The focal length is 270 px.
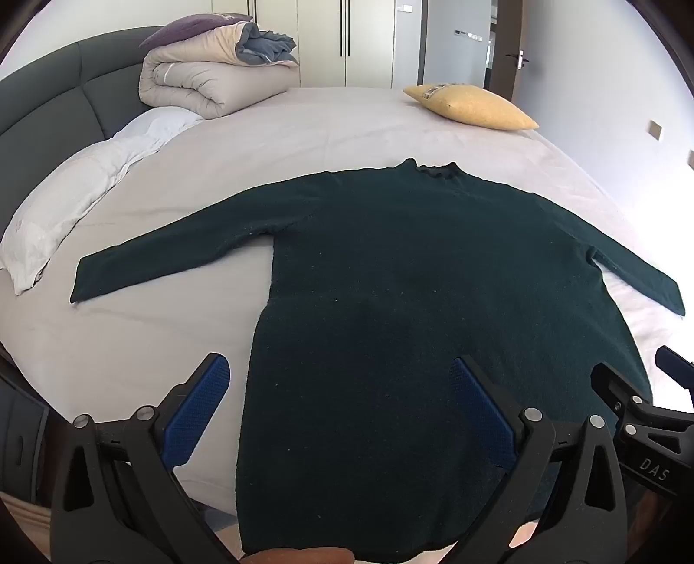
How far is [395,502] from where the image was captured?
0.14 meters

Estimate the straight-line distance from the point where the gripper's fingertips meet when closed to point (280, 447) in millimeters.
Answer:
100

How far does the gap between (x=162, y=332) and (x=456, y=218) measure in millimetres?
400

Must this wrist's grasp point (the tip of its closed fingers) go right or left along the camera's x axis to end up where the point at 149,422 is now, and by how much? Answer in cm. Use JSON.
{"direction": "left", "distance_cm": 6.0}

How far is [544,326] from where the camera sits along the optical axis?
22.5cm

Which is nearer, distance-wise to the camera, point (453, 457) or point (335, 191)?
point (453, 457)

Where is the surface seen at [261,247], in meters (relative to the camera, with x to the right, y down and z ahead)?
(-0.097, -0.047, 0.329)

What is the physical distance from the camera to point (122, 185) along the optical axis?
1.750ft

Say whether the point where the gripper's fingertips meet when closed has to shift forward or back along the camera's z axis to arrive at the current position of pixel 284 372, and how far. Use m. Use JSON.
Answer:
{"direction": "forward", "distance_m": 0.075}

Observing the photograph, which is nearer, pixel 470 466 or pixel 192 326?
pixel 470 466

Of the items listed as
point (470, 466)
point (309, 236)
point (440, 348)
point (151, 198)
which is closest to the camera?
point (470, 466)

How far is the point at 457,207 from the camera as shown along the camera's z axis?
0.36 metres

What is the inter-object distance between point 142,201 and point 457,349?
2.078 ft

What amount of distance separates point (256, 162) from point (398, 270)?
1.344 feet

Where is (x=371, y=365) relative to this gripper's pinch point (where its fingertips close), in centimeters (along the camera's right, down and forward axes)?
(2.7, 3.1, 8.0)

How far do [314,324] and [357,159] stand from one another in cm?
38.2

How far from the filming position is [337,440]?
17.0cm

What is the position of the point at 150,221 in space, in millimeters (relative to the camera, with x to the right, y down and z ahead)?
(-344, -114, 397)

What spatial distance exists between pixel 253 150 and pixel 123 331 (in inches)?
19.11

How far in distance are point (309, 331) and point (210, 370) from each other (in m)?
0.14

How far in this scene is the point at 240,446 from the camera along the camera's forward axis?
166mm

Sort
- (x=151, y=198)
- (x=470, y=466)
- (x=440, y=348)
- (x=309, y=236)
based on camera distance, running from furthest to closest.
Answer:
(x=151, y=198), (x=309, y=236), (x=440, y=348), (x=470, y=466)

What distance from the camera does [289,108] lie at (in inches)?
33.66

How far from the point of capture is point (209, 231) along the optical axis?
340 millimetres

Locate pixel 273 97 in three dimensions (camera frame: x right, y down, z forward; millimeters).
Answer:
(-326, -933, 1080)

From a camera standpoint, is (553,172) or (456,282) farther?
(553,172)

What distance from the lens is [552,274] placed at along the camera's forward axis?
0.903 feet
